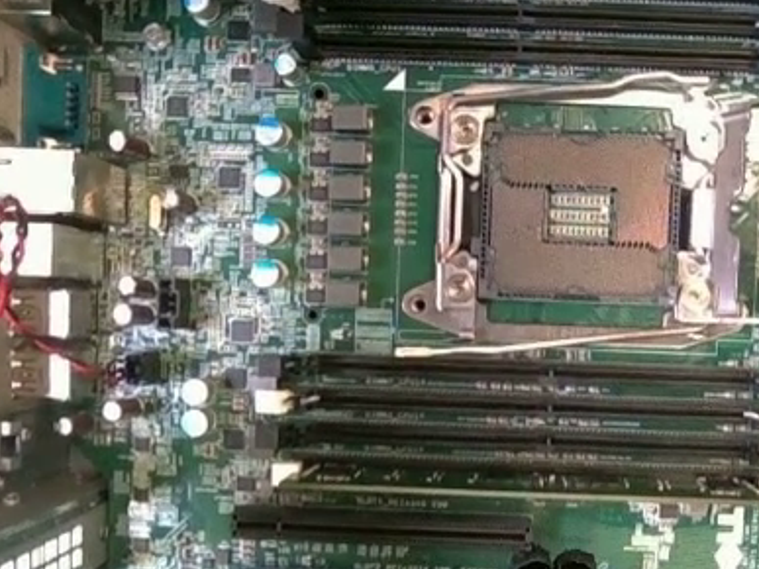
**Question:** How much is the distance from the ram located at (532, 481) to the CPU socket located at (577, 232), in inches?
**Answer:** About 3 in.

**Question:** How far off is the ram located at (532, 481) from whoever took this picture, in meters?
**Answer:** About 0.23 m.

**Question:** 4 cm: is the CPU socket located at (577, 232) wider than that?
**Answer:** Yes.

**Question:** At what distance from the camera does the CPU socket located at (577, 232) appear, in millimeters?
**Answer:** About 228 mm.

